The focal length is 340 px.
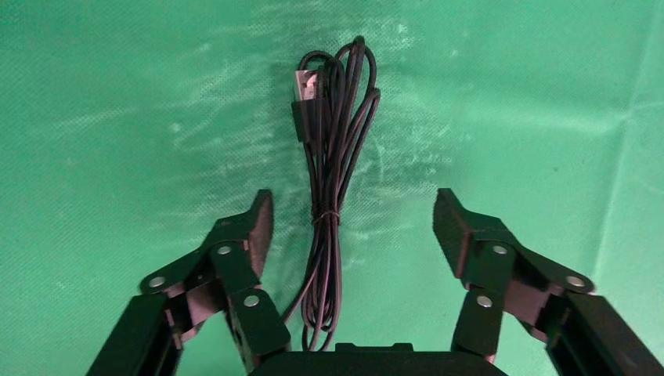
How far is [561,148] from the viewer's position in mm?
195

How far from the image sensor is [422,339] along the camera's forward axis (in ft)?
0.657

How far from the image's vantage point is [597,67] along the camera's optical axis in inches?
7.46

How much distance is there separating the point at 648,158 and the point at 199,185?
263mm

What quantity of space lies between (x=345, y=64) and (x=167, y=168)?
0.093m

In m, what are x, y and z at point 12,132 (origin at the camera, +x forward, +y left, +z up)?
(0.138, 0.131, 0.024)

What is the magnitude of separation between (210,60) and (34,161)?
0.084m

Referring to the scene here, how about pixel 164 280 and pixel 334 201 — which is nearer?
pixel 164 280

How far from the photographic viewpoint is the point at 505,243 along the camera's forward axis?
0.115 m

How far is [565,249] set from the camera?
0.690 ft

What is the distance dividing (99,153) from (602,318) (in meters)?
0.184

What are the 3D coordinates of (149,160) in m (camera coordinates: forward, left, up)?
(0.150, 0.082, 0.014)

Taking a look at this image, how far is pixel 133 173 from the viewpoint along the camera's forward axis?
0.493ft

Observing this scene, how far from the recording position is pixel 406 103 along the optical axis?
0.559 feet

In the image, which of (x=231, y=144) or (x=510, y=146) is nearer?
(x=231, y=144)

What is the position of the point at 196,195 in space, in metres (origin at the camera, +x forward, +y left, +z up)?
(0.158, 0.063, -0.002)

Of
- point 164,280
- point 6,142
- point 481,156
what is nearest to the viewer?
point 164,280

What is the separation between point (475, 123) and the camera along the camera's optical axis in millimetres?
180

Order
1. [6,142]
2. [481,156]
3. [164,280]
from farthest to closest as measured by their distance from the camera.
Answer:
[481,156], [6,142], [164,280]

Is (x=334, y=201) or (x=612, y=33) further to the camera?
(x=612, y=33)

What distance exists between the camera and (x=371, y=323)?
0.626 ft

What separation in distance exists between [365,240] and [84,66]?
0.148 m
